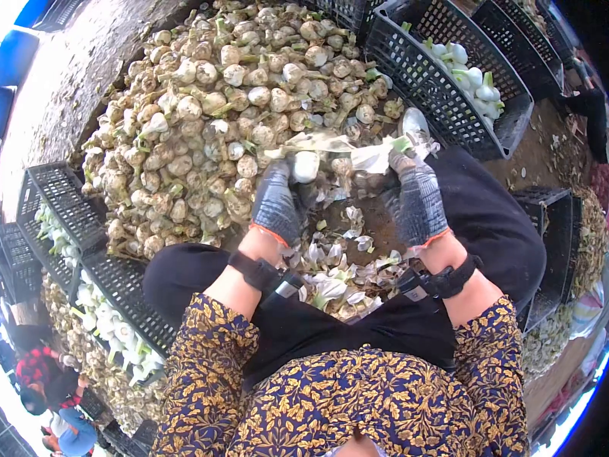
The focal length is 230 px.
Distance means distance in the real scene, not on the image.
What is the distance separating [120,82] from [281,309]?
0.907 m

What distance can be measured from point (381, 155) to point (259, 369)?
38.9 centimetres

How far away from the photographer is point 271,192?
28.2 cm

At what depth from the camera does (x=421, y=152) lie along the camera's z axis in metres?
0.502

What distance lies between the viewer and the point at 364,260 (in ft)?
2.148

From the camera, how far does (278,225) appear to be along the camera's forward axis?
0.943 feet

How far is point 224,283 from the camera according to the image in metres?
0.277

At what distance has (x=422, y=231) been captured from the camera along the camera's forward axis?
23.0 centimetres

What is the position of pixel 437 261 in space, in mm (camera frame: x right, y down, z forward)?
(154, 37, 236)

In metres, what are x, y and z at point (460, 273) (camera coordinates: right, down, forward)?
(0.182, 0.051, 0.224)

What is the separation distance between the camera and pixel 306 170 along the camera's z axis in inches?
12.14

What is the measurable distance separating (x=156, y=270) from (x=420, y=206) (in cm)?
35.0

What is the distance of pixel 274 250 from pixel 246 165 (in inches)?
12.04

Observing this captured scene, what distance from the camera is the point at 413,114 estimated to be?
529 millimetres

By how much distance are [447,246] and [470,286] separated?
0.061m

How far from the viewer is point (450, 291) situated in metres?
0.233

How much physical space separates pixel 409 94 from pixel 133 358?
116.0 cm

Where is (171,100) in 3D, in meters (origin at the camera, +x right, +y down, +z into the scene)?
(-0.305, -0.309, 0.428)
